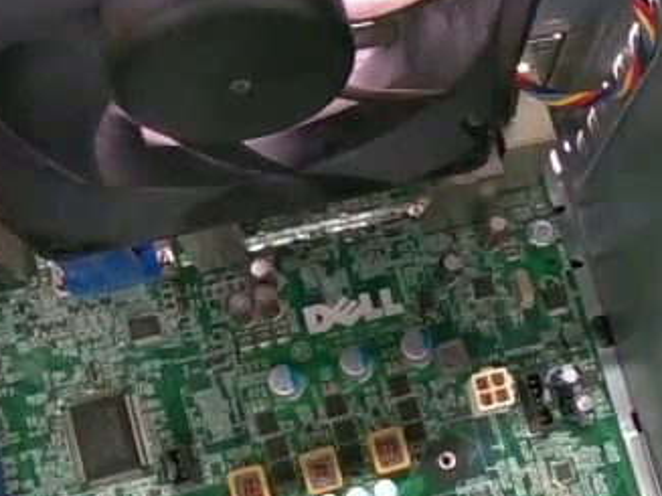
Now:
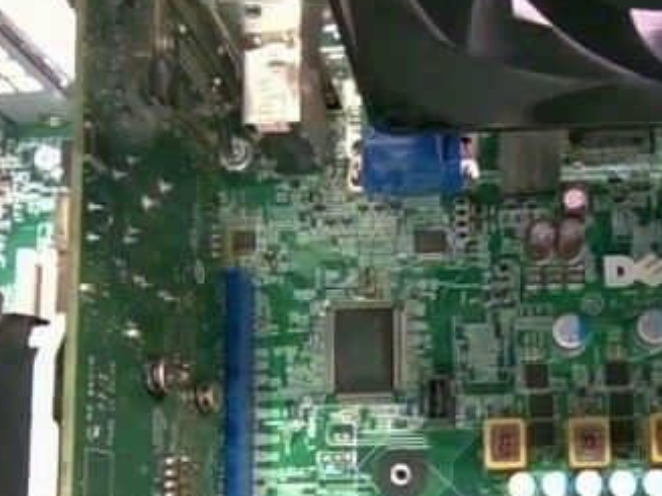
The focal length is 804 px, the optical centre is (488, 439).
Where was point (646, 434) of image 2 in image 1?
[371, 451]
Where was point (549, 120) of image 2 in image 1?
[200, 223]
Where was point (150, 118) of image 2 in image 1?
out of view
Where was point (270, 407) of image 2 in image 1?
out of view
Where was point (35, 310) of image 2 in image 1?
out of view
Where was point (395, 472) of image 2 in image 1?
out of view
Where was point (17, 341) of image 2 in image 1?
out of view
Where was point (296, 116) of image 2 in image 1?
out of view
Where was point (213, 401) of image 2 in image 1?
out of view
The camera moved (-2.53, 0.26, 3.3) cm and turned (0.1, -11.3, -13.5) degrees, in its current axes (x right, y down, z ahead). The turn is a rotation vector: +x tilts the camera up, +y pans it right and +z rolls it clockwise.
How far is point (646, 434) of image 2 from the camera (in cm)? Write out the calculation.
Match in image 1: (371, 451)
Lens distortion: small
Without the rotation = (371, 451) rotated by (-0.1, 11.3, 13.5) degrees = (529, 443)
Shift in x = 529 - 646 = -117 px
Pixels from centre = 529 - 488 = 41 px
Depth = (focal length × move right - pixels from centre × move ahead) / shift = (804 × (-2.53) - 41 × 3.3) / (-117) = (-2034.12 - 135.3) / (-117) = -2169.42 / (-117) = 18.5 cm
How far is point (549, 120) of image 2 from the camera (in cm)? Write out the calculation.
Match in image 1: (200, 223)
Lens distortion: small
Without the rotation = (200, 223) rotated by (-0.1, 11.3, 13.5) degrees = (422, 193)
Shift in x = 422 - 549 = -127 px
Pixels from centre = 422 - 488 = -66 px
Depth = (focal length × move right - pixels from centre × move ahead) / shift = (804 × (-2.53) - (-66) × 3.3) / (-127) = (-2034.12 - (-217.8)) / (-127) = -1816.32 / (-127) = 14.3 cm
